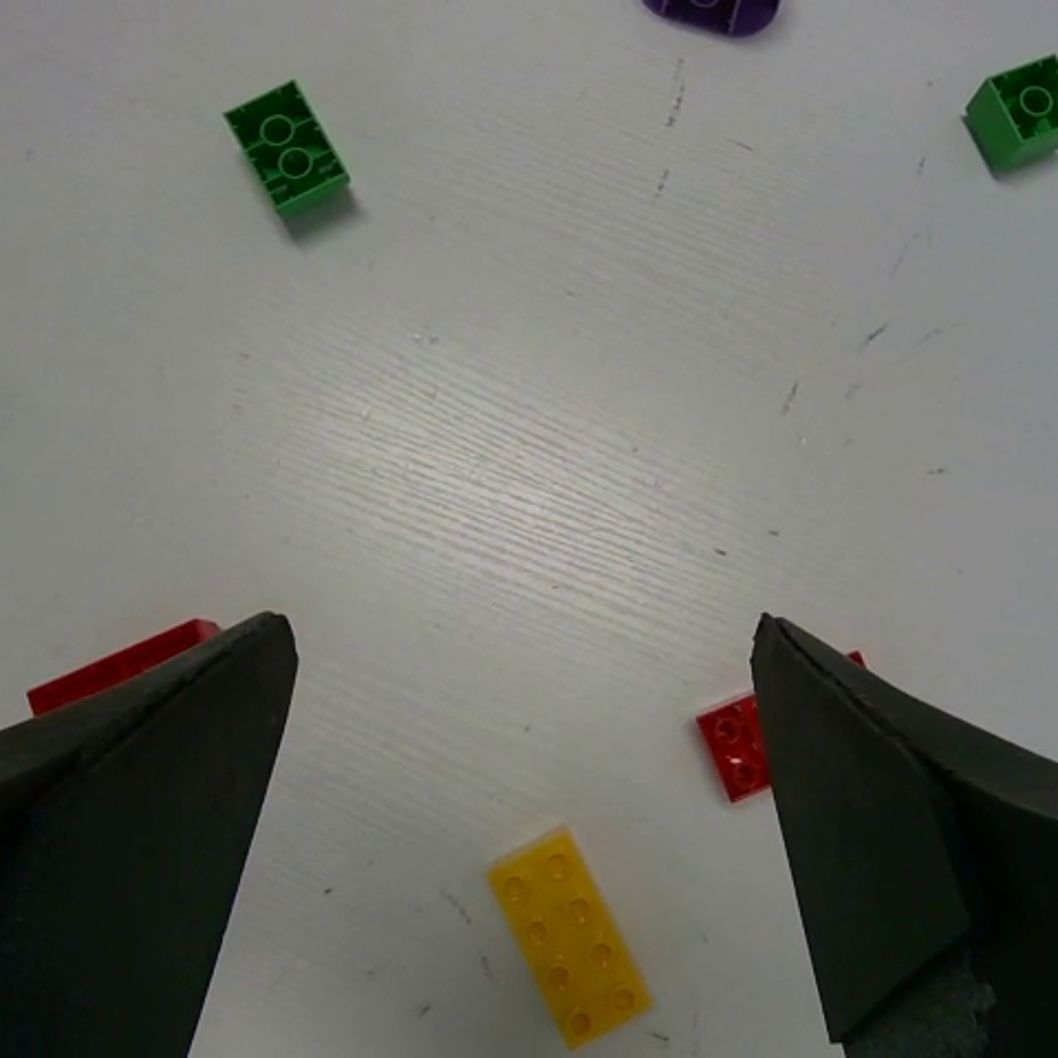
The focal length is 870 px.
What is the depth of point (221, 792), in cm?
11.9
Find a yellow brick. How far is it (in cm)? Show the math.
Position in the image: (569, 937)
Opposite edges: (525, 959), (612, 916)
Apparent size = √((612 - 525)² + (959 - 916)²) = 97 px
Physical size ≈ 3.3 cm
Depth = focal length × physical size / apparent size = 870 × 3.3 / 97 = 29.6 cm
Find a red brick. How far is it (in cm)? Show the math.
Position in the image: (739, 743)
Opposite edges: (722, 703), (760, 790)
Apparent size = √((760 - 722)² + (790 - 703)²) = 95 px
Physical size ≈ 3.3 cm
Depth = focal length × physical size / apparent size = 870 × 3.3 / 95 = 30.2 cm
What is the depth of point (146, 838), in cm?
9.8
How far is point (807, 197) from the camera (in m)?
0.357
